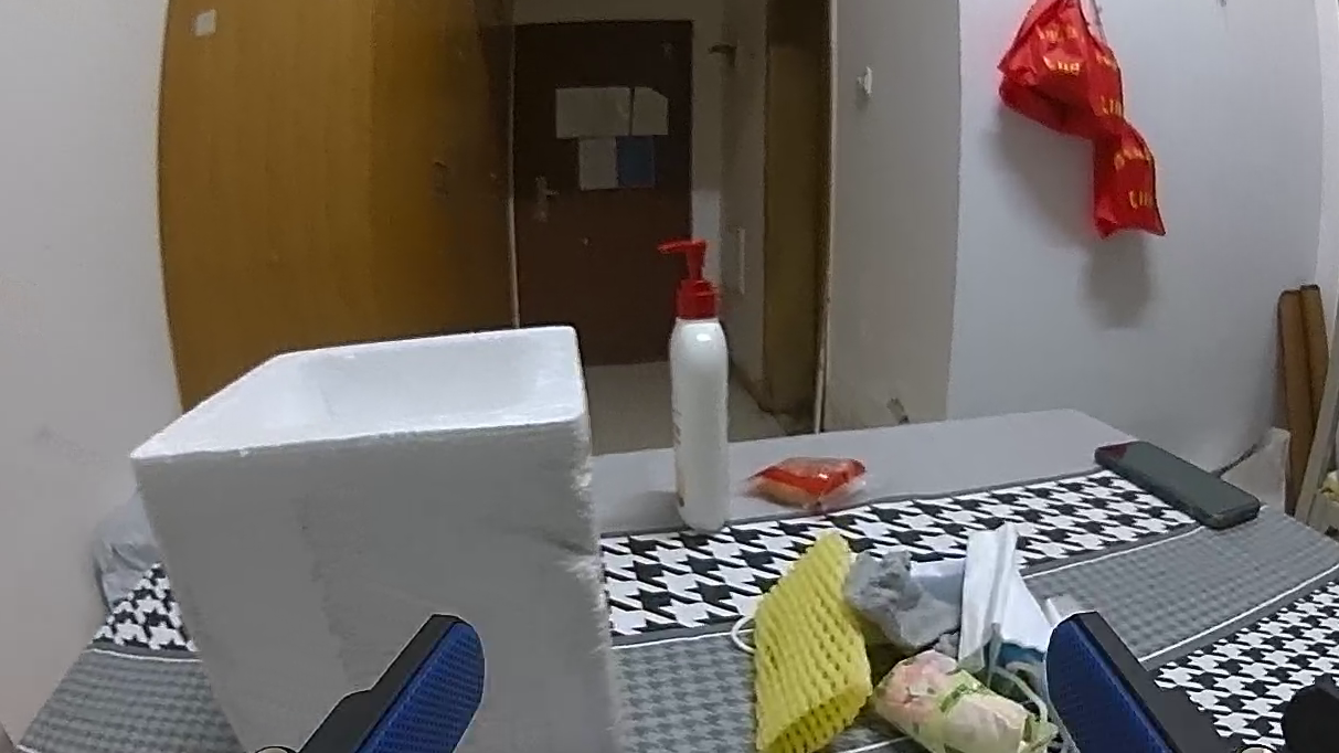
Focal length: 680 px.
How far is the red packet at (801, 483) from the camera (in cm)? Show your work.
Actual span: about 8.5 cm
Edge pixels: (750, 482), (859, 485)
Span in pixels = sqrt((859 - 750)^2 + (485 - 482)^2) = 109 px
Distance from the camera = focal length * actual span / span in pixels = 680 * 8.5 / 109 = 53.0 cm
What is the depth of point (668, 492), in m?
0.537
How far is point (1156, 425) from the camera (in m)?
1.753
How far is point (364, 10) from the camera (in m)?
1.060
